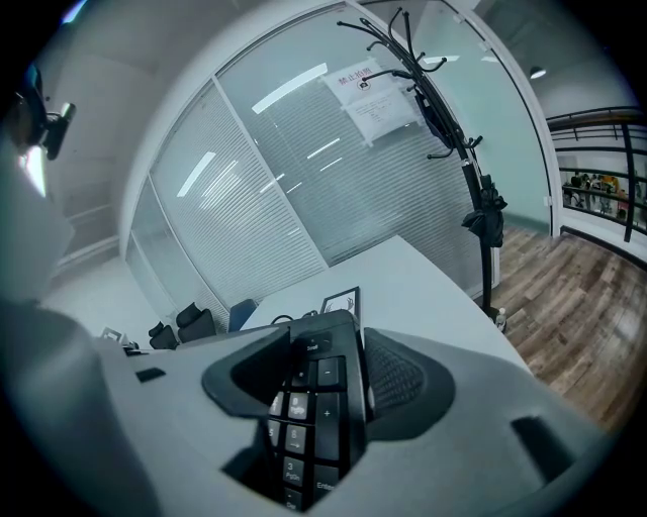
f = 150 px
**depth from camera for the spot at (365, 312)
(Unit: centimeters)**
41.8 cm

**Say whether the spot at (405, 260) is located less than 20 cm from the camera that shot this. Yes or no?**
no

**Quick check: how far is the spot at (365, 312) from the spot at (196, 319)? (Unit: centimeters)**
173.2 cm

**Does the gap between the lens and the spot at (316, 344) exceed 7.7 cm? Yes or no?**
yes

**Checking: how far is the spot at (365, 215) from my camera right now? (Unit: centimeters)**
79.2 cm

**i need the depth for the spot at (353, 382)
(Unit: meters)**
0.070 m

